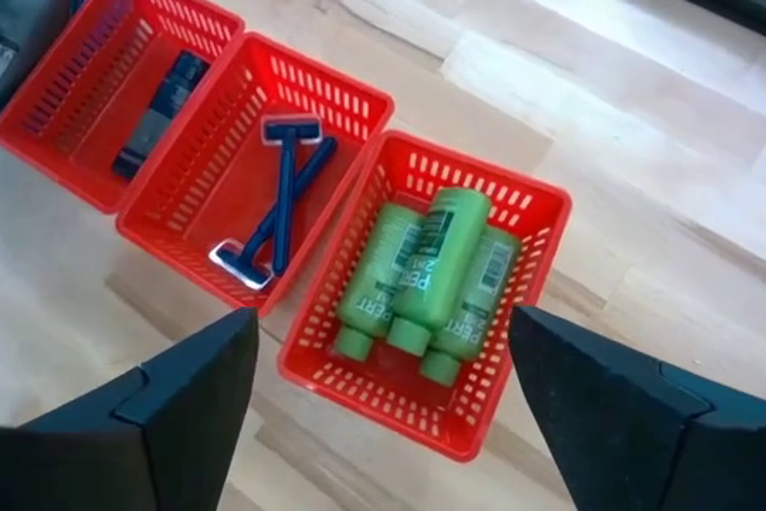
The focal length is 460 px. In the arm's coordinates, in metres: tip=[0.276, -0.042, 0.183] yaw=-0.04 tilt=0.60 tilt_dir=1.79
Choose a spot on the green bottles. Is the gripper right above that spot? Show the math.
Green bottles: at (427, 273)
Going straight down, the gripper lands at: (420, 349)
Error right in the image: about 0.005 m
Error up in the image: about 0.041 m
Image right, in the arm's axes = (cos(yaw), sin(yaw)) = (cos(-0.04), sin(-0.04)) = (0.999, -0.040)
Image up, in the arm's axes = (-sin(yaw), cos(yaw)) = (0.040, 0.999)
Move = error right * image right + error up * image up = 0.005 * (0.999, -0.040) + 0.041 * (0.040, 0.999) = (0.007, 0.041) m
New position = tip + move = (0.276, -0.042) + (0.007, 0.041) = (0.283, -0.001) m
Distance to move = sqrt(0.007^2 + 0.041^2) = 0.042 m
Lined up (within 0.02 m)? 0.042 >= 0.02, so no
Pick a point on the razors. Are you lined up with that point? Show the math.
Razors: at (285, 185)
Going straight down, the gripper lands at: (420, 349)
Error right in the image: about -0.085 m
Error up in the image: about 0.107 m
Image right, in the arm's axes = (cos(yaw), sin(yaw)) = (cos(-0.04), sin(-0.04)) = (0.999, -0.040)
Image up, in the arm's axes = (-sin(yaw), cos(yaw)) = (0.040, 0.999)
Move = error right * image right + error up * image up = -0.085 * (0.999, -0.040) + 0.107 * (0.040, 0.999) = (-0.081, 0.110) m
New position = tip + move = (0.276, -0.042) + (-0.081, 0.110) = (0.195, 0.068) m
Distance to move = sqrt((-0.081)^2 + 0.110^2) = 0.137 m
Lined up (within 0.02 m)? 0.137 >= 0.02, so no
